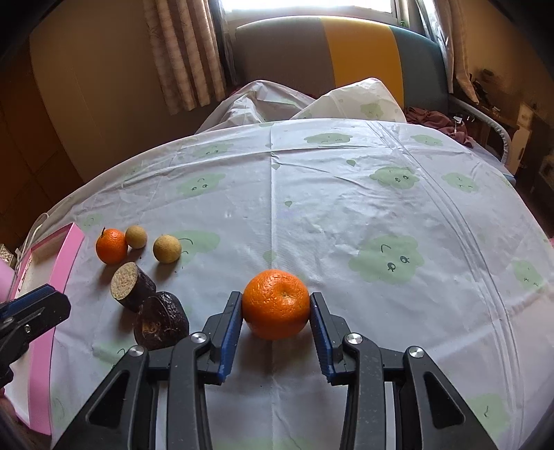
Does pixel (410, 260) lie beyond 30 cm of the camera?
nope
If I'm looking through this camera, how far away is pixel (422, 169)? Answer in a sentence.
I'd estimate 21.3 cm.
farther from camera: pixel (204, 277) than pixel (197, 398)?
yep
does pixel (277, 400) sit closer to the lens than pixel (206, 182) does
yep
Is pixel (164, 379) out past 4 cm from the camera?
yep
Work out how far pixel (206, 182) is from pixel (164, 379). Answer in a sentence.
It comes to 22.7 cm.
